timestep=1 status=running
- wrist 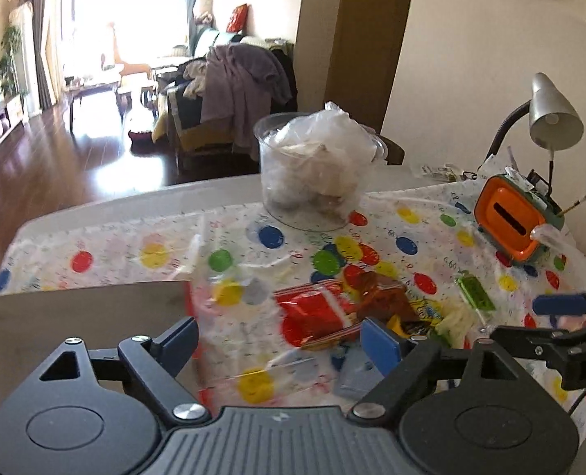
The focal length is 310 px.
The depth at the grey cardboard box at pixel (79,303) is 26.3 centimeters.
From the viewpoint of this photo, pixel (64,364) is 7.0 centimeters away.
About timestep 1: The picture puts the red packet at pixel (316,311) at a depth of 37.0 centimeters.
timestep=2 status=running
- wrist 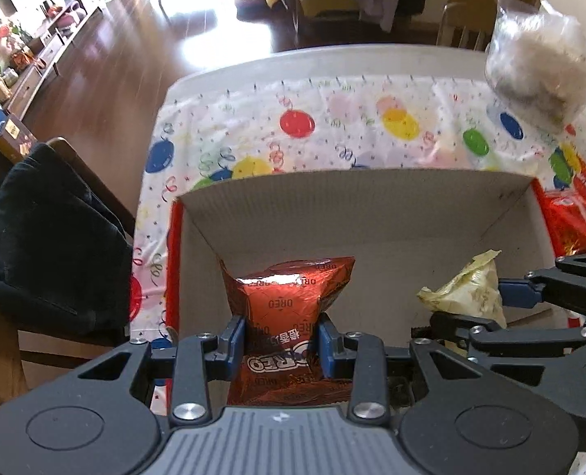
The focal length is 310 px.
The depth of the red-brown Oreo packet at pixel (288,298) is 14.1 centimeters.
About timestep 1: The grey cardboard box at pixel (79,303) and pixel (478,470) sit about 34.7 centimeters from each other.
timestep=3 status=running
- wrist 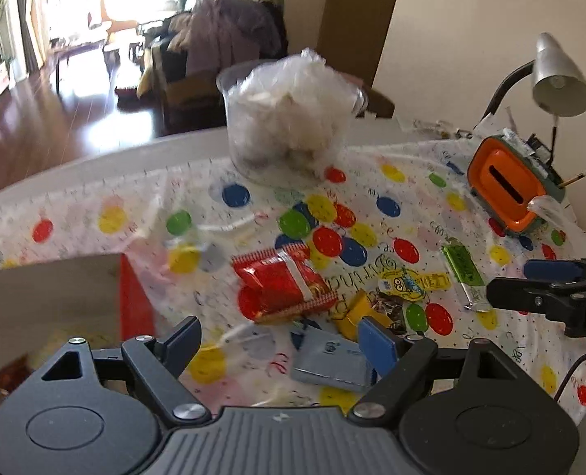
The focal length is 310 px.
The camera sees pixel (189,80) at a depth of 162.0 centimeters.
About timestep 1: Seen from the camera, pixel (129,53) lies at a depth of 331.6 centimeters.
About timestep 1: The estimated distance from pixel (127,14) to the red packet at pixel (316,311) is 471.2 centimeters.
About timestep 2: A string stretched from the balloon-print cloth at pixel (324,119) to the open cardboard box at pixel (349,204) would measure 17.9 centimeters.
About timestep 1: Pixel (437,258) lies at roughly 53.0 centimeters from the camera.
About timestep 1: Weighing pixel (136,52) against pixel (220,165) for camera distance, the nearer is pixel (220,165).
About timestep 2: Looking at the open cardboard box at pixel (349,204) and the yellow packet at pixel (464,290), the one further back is the open cardboard box.
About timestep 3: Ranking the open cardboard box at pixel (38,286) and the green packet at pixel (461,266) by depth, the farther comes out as the green packet.
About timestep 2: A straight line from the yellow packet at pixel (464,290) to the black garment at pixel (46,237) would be 52.6 centimeters long.
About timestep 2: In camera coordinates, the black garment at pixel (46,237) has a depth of 36.3 centimeters.
